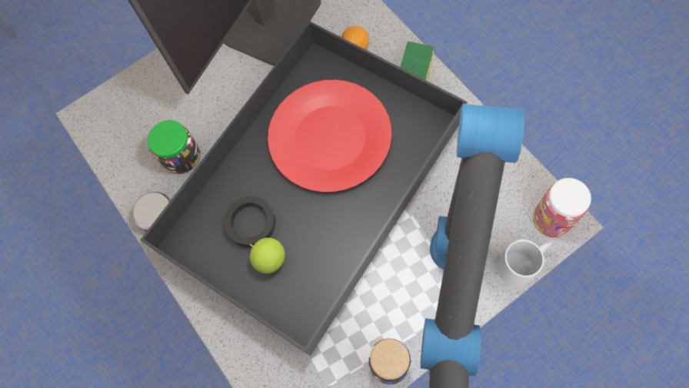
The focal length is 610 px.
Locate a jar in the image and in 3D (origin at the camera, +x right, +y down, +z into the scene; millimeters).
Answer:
(174, 146), at (-350, -97, 1247)

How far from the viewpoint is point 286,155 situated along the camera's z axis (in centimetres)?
131.1

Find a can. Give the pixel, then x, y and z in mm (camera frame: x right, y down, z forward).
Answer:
(148, 209), at (-409, 31, 1269)

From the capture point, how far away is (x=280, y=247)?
3.925 feet

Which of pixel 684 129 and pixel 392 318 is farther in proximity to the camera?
pixel 684 129

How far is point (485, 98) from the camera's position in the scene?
2060 mm

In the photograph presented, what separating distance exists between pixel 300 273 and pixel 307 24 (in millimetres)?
555

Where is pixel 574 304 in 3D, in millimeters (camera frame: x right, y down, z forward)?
(681, 327, 1799)

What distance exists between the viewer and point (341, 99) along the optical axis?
135.4 centimetres

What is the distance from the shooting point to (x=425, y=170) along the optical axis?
4.075 ft

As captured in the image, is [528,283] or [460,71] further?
[460,71]

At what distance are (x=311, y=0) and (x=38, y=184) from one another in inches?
47.90

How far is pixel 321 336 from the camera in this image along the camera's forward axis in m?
1.173

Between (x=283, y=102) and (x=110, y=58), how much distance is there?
117.4 cm

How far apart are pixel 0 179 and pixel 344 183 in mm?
1429

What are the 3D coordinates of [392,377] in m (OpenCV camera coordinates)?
(0.083, 0.316, 1.044)

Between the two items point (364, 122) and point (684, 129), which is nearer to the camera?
point (364, 122)

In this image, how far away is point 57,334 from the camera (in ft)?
6.151

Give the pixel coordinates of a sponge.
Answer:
(417,58)

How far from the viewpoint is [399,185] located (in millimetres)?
1282
